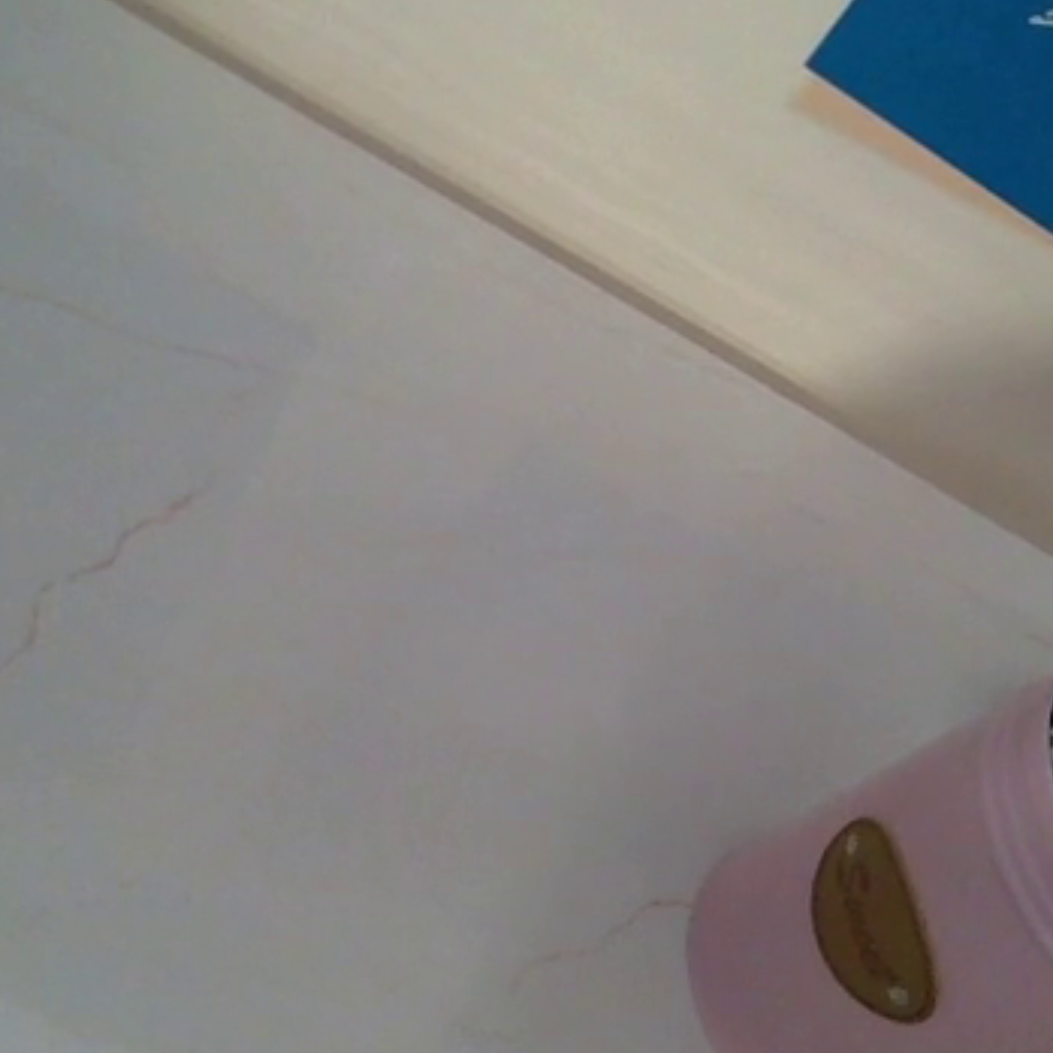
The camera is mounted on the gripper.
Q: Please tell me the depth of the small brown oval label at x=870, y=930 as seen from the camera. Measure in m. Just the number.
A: 0.331
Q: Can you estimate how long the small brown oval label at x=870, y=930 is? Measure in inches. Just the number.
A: 2.1
